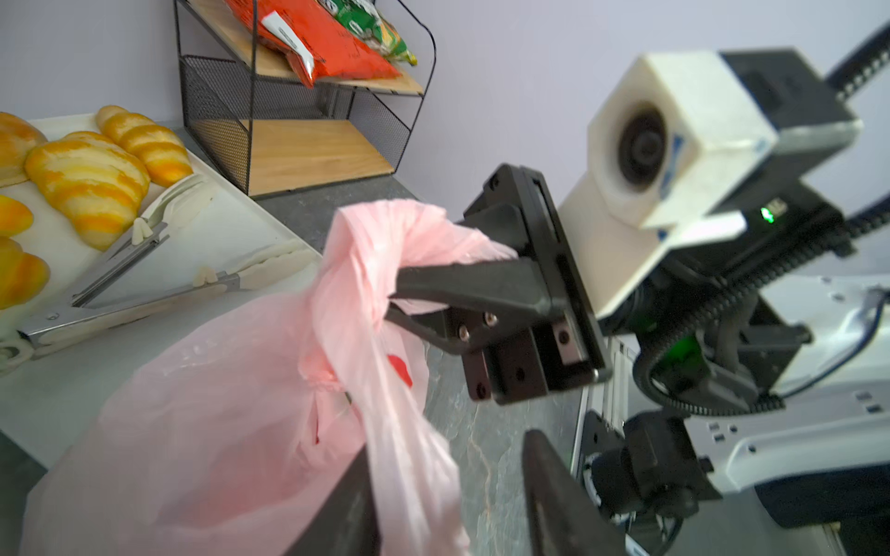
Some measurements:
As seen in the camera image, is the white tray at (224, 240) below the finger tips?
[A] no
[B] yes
[A] no
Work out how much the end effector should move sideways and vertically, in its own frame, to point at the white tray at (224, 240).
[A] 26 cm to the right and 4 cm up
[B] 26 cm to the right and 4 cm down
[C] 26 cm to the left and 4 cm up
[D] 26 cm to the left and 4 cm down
[D] 26 cm to the left and 4 cm down
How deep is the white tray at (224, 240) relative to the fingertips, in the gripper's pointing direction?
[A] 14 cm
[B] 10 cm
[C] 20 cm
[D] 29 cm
[D] 29 cm
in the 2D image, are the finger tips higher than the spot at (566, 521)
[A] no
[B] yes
[B] yes
